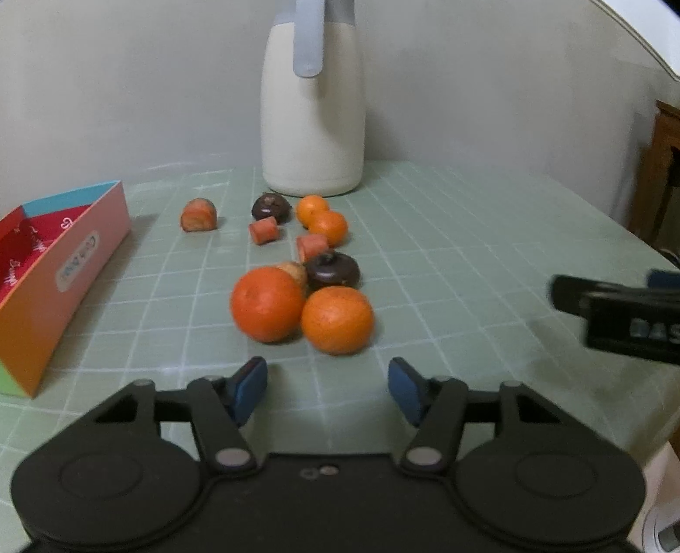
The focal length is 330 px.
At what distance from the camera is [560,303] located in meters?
0.131

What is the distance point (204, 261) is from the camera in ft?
0.819

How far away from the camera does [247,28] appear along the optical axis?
0.388 meters

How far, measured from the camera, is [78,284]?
191mm

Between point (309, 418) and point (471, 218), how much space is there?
0.298 meters

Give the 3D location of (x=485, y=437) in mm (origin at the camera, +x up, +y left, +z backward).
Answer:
(-75, -69, -127)

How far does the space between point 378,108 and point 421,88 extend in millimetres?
91

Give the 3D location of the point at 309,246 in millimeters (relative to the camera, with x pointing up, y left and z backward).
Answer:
(22, 23, -238)

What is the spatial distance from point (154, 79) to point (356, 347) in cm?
53.1

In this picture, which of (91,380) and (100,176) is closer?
(91,380)

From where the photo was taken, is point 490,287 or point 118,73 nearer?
point 490,287

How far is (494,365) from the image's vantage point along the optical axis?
167 mm

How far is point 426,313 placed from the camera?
205 mm

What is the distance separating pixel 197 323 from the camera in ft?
0.617

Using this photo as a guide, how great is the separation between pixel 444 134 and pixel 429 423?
0.594 meters

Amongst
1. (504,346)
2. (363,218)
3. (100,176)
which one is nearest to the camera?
(504,346)

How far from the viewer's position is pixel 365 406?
0.145m

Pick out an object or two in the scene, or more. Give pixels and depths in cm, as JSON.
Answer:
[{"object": "jug", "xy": [313, 122], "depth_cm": 31.6}, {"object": "box", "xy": [55, 278], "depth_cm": 15.9}]
